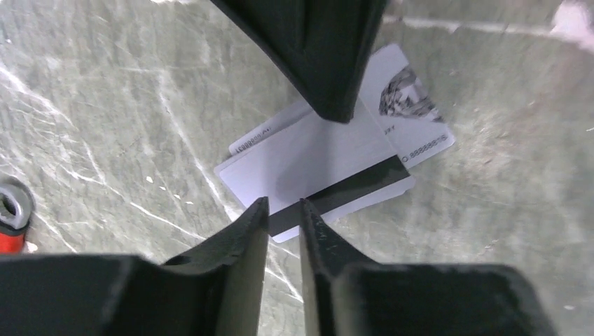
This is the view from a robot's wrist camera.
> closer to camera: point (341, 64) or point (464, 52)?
point (341, 64)
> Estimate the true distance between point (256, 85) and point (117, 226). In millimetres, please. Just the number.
142
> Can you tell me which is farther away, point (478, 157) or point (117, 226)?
point (117, 226)
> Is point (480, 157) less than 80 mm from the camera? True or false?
false
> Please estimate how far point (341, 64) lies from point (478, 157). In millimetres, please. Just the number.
86
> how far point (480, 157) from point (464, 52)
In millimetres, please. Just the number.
48
